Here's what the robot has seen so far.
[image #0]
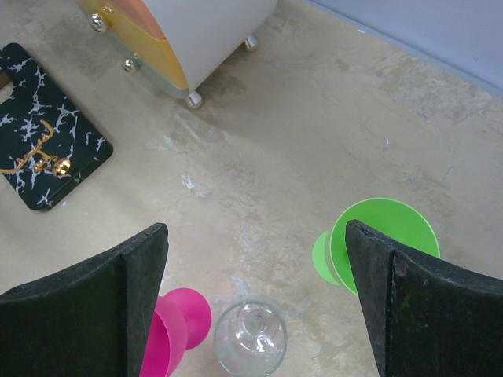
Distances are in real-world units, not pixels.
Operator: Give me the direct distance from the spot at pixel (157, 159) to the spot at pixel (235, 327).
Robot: Approx. 260 millimetres.
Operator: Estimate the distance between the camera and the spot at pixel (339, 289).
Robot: Approx. 389 millimetres.
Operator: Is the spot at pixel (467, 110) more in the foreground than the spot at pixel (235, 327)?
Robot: No.
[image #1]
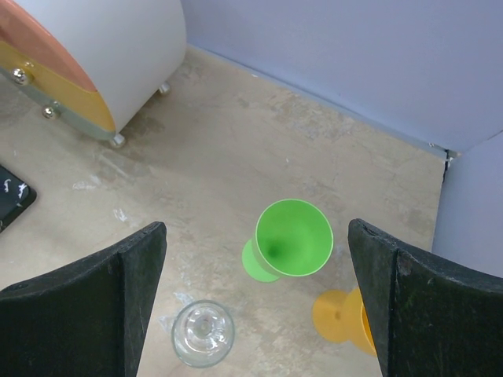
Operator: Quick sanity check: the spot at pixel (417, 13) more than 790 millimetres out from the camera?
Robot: No.
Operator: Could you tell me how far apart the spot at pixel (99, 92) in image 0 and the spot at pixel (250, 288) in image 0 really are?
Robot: Approx. 378 millimetres.
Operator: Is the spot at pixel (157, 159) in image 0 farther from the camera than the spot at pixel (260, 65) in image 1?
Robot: No.
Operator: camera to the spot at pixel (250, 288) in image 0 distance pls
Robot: Approx. 396 millimetres.
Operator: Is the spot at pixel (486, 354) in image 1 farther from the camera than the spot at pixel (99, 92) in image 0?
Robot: No.
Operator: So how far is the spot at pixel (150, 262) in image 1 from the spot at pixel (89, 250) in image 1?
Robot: Approx. 373 millimetres.
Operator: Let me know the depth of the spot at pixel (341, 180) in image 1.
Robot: Approx. 547 millimetres.
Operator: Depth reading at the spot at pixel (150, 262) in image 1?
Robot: Approx. 130 millimetres.
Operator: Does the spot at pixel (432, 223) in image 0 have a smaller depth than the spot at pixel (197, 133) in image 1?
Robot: Yes.
